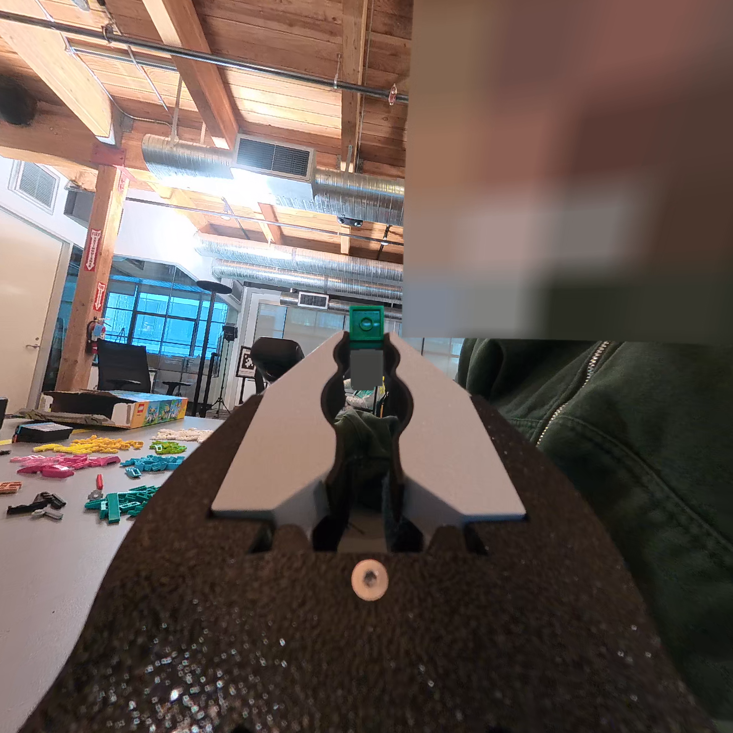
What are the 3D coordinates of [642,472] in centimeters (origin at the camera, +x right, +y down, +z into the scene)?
(13.0, 5.0, 14.5)

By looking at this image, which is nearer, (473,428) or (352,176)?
(473,428)

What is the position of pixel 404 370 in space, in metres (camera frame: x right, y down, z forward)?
(0.013, 0.002, 0.106)

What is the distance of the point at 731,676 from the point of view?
0.11 metres

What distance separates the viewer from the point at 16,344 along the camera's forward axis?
12.455 ft

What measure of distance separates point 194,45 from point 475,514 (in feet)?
11.49

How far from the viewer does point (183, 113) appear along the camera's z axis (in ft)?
10.38

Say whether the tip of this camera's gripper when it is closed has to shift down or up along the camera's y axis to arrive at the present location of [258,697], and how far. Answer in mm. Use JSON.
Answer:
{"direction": "down", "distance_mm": 57}

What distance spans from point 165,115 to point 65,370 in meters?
2.82

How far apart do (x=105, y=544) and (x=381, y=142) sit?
3.86 meters

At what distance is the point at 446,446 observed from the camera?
7.8cm

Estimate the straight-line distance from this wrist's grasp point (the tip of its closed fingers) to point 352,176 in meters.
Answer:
3.23

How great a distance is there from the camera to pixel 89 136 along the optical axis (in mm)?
3256

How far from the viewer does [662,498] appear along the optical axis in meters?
0.14

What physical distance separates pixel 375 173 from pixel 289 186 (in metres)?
1.32

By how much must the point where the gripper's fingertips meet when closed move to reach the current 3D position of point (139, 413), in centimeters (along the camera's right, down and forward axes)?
(-51.6, 12.2, 54.6)

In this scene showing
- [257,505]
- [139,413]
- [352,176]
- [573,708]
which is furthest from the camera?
[352,176]

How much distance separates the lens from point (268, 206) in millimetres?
4303

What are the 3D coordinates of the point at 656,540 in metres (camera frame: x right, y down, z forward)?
(0.125, 0.075, 0.132)

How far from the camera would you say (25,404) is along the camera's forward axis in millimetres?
4008

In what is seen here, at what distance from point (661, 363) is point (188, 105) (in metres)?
4.36

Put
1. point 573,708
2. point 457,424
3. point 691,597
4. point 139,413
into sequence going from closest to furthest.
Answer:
point 573,708 < point 457,424 < point 691,597 < point 139,413

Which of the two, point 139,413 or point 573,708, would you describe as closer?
point 573,708

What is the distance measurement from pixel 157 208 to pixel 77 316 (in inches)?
87.19

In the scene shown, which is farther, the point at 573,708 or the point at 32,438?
the point at 32,438

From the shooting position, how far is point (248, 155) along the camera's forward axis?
8.734 ft

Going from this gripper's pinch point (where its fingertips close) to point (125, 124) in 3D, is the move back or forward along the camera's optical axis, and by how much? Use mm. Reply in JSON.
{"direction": "forward", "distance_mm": 3117}
